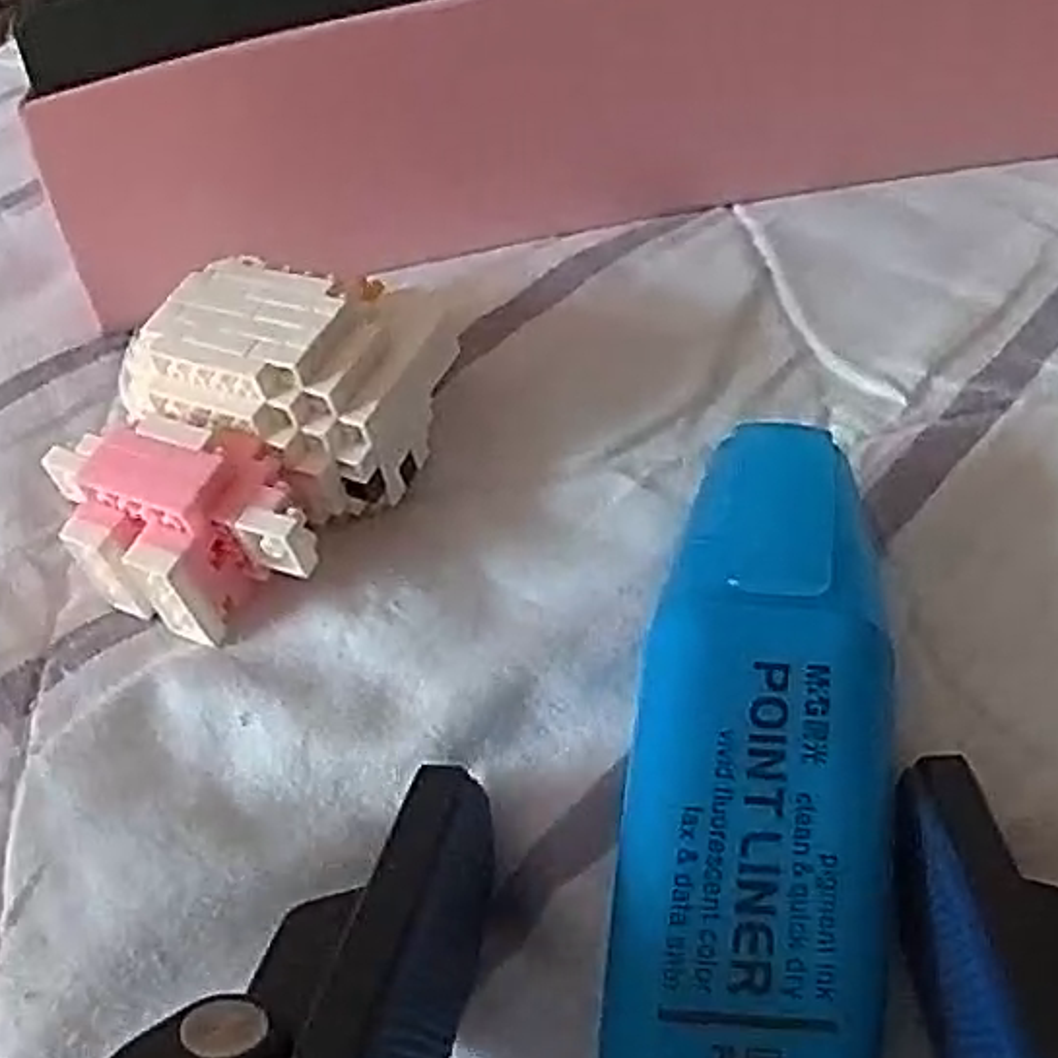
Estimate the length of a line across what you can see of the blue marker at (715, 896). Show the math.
True size ~ 2.4 cm
Edges: (614, 888), (889, 911)
Size in pixels = sqrt((889 - 614)**2 + (911 - 888)**2) = 276 px
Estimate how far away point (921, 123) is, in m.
0.204
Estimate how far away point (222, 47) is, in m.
0.165
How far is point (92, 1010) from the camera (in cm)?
10.1
